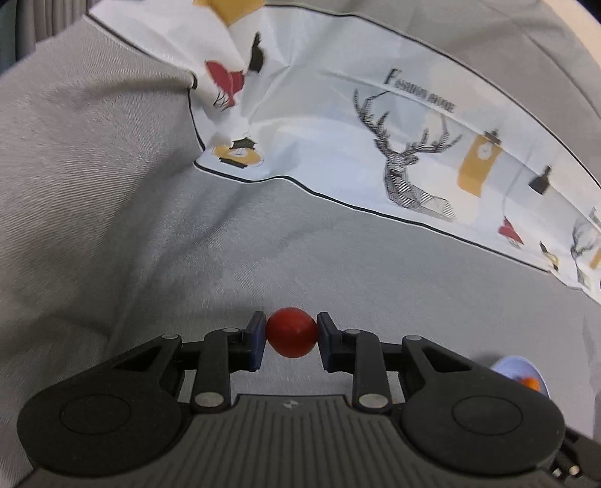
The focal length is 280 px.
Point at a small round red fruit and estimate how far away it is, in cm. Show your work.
Location: (291, 331)
Opposite edges: (270, 316), (312, 348)
Size in pixels = √((312 - 270)² + (348 - 316)²) = 53 px
Actual size ≈ 2.8 cm
Distance = focal length · actual size / size in pixels = 280 · 2.8 / 53 = 14.8 cm
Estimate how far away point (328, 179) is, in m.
0.341
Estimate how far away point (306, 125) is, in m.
0.385
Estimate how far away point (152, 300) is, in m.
0.213
